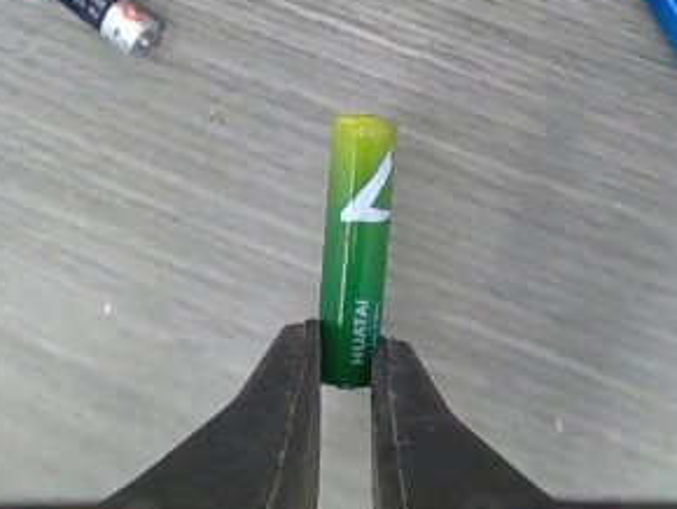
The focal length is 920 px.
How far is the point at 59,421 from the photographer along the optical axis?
0.217 m

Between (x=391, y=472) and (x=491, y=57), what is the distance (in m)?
0.131

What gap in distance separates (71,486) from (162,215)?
68mm

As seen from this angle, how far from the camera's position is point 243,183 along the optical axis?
0.684 feet

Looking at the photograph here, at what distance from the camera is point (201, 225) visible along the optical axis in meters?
0.210

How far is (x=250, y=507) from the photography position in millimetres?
78

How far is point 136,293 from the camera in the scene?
0.700ft

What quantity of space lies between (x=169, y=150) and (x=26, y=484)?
8.6 cm

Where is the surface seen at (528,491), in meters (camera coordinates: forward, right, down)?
(0.086, 0.018, 0.022)

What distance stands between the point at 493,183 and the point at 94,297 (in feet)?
0.314

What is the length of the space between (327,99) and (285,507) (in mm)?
137

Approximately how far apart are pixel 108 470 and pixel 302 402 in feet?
0.398

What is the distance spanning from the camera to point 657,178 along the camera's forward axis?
19.5 cm

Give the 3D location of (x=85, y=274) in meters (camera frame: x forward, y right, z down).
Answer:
(0.215, -0.059, 0.005)

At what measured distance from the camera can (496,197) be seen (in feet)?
0.657

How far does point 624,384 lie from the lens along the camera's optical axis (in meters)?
0.198

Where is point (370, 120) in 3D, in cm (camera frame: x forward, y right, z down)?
(13.6, 0.5, -2.0)

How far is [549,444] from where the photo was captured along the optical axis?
200 mm
